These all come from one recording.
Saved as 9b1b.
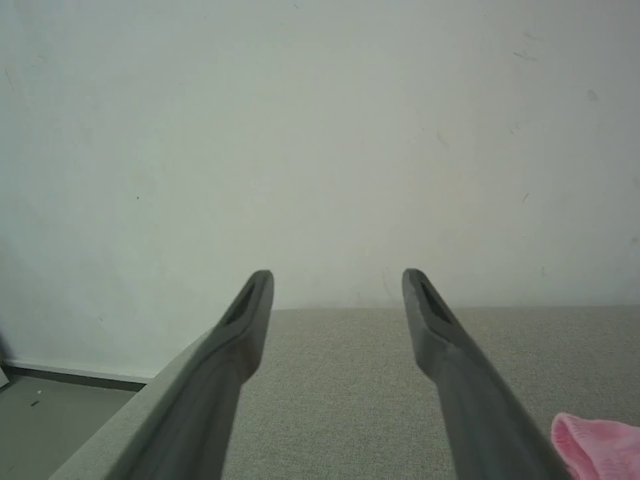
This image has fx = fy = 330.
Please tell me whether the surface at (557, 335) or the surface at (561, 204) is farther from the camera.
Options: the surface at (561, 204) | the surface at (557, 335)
the surface at (561, 204)
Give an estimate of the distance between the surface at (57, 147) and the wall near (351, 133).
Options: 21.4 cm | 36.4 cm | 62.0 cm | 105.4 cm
62.0 cm
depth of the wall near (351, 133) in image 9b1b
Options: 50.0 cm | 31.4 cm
50.0 cm
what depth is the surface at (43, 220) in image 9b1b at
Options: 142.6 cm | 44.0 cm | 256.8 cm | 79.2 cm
79.2 cm
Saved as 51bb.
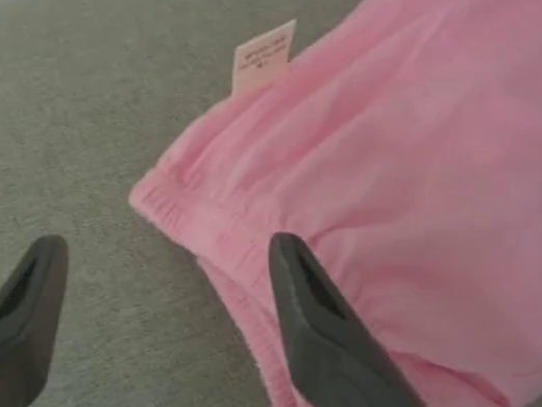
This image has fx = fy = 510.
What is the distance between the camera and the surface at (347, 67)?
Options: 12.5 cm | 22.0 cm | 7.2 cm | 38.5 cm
22.0 cm
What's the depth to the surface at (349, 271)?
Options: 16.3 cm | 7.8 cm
16.3 cm
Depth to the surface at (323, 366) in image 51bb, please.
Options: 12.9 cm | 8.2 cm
8.2 cm
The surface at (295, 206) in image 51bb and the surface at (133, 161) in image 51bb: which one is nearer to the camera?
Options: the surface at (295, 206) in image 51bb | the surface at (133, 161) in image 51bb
the surface at (295, 206) in image 51bb
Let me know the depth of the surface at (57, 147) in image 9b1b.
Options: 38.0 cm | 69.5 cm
69.5 cm
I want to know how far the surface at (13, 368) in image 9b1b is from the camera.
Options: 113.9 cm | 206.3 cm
113.9 cm
